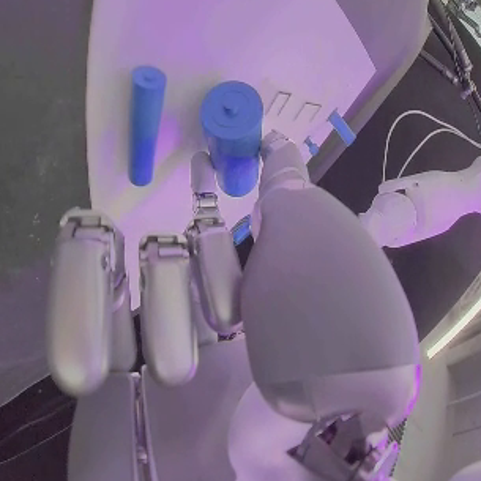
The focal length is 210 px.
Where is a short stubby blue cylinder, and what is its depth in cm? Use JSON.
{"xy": [147, 101], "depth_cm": 7.4}
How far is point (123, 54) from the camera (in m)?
0.064
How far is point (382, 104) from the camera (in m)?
0.628
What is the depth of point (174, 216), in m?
0.183
